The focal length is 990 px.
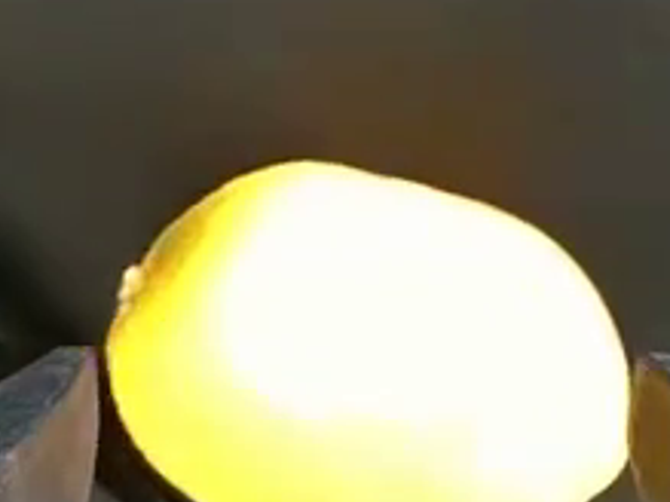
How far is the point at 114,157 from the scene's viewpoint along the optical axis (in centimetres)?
16.0

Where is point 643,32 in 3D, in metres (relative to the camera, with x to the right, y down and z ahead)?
(0.048, -0.034, 0.158)

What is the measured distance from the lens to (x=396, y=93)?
0.159 m

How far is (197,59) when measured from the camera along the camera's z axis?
15.2cm

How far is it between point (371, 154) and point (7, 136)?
0.195 ft

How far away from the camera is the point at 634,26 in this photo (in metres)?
0.157

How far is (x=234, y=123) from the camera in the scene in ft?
0.522

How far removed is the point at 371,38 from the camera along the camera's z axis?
15.3 centimetres

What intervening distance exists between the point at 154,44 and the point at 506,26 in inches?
2.13

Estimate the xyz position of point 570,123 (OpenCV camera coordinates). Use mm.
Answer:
(38, -21, 166)

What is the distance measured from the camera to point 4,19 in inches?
5.70

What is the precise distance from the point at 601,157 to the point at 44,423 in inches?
4.47

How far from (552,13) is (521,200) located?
1.33 inches

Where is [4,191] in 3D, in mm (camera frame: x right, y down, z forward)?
(-56, -10, 161)

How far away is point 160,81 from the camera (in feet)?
0.503

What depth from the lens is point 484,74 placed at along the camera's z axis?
0.522ft
